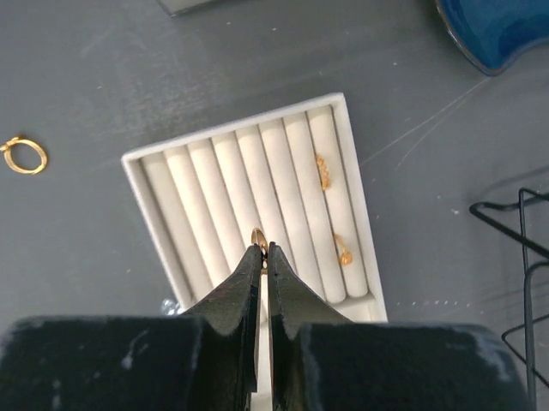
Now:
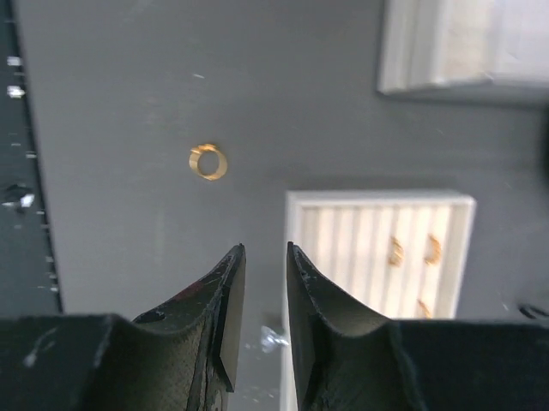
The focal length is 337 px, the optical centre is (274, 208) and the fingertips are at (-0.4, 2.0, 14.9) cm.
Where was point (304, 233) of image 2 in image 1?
[157, 190]
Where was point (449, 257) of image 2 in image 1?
[348, 173]
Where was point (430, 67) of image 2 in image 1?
out of view
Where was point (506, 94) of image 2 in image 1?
out of view
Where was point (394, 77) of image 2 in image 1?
out of view
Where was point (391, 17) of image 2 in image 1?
out of view
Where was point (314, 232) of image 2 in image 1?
[169, 185]
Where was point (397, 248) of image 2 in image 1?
[280, 180]
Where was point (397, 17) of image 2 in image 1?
out of view
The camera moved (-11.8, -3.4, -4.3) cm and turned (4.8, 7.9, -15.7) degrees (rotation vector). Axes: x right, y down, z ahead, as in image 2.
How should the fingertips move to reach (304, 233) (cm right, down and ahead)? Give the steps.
Match in image 1: (157, 190)
Lens distortion: small
Corrected for the turn = (157, 190) rotated by (-4.8, -7.9, 15.7) degrees = (109, 178)
Disparity in x = 109 − 304 = -195 px
Pixels from centre = 109 − 274 = -165 px
Depth = (focal length × move right − pixels from centre × move ahead) / disparity = (337 × (-11.8) − (-165) × (-4.3)) / (-195) = (-3976.6 − 709.5) / (-195) = -4686.1 / (-195) = 24.0 cm
Right of the camera = (x − centre x) × depth / focal length = (304 − 274) × 24.0 / 337 = 2.1 cm
Down from the camera = (y − centre y) × depth / focal length = (233 − 208) × 24.0 / 337 = 1.8 cm
Offset = (right, down, depth) − fingertips = (2.1, 1.8, 24.0) − (-0.4, 2.0, 14.9) = (2.5, -0.2, 9.1) cm
Between the fingers? no
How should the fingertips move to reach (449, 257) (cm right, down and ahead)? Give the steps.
Match in image 1: (348, 173)
Lens distortion: small
Corrected for the turn = (348, 173) rotated by (-4.8, -7.9, 15.7) degrees = (304, 216)
Disparity in x = 304 − 449 = -145 px
Pixels from centre = 304 − 274 = 30 px
Depth = (focal length × move right − pixels from centre × move ahead) / disparity = (337 × (-11.8) − 30 × (-4.3)) / (-145) = (-3976.6 − (-129)) / (-145) = -3847.6 / (-145) = 26.5 cm
Right of the camera = (x − centre x) × depth / focal length = (449 − 274) × 26.5 / 337 = 13.8 cm
Down from the camera = (y − centre y) × depth / focal length = (257 − 208) × 26.5 / 337 = 3.9 cm
Offset = (right, down, depth) − fingertips = (13.8, 3.9, 26.5) − (-0.4, 2.0, 14.9) = (14.2, 1.9, 11.6) cm
Between the fingers? no
